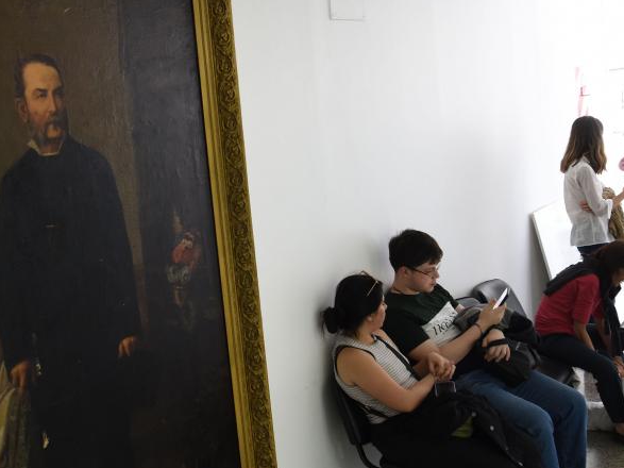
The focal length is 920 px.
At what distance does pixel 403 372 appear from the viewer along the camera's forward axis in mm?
4064

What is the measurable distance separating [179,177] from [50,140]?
24.5 inches

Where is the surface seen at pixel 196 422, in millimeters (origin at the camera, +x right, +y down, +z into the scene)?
(-430, 701, 3448)

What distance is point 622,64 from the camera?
947 cm

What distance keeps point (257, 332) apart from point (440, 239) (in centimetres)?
189

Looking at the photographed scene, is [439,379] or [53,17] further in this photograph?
[439,379]

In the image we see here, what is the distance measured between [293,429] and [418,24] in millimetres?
2402

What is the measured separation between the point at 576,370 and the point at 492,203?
4.24 ft

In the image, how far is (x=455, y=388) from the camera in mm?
3971

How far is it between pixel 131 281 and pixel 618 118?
7336mm

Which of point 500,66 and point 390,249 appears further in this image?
point 500,66

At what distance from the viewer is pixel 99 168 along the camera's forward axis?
3.01m

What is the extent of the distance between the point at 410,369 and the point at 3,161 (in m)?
2.19

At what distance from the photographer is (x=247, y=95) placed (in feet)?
12.1

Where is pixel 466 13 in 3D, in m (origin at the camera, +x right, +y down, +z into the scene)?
(0.97, -1.39, 5.76)

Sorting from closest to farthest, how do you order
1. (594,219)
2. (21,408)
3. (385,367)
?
(21,408), (385,367), (594,219)

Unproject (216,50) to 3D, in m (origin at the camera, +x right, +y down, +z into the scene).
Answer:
(-0.37, -0.70, 3.51)

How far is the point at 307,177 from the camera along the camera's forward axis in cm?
405

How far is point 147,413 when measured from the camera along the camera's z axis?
10.6 feet

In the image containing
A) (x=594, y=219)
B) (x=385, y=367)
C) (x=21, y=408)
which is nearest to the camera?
(x=21, y=408)

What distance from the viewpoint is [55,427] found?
9.43 feet

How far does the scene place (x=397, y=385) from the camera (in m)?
3.88
